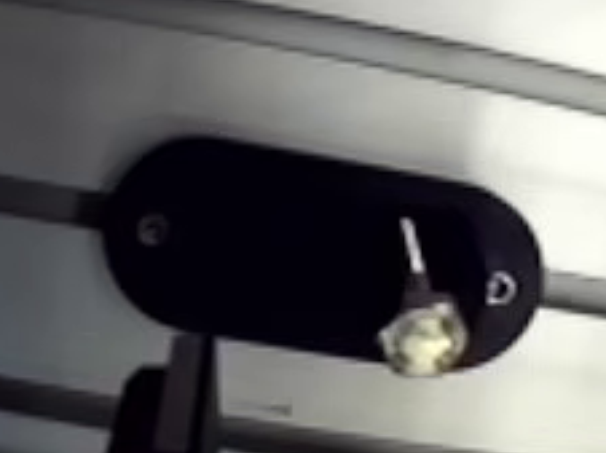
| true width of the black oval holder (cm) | 4.3 |
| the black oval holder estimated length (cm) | 10.8 |
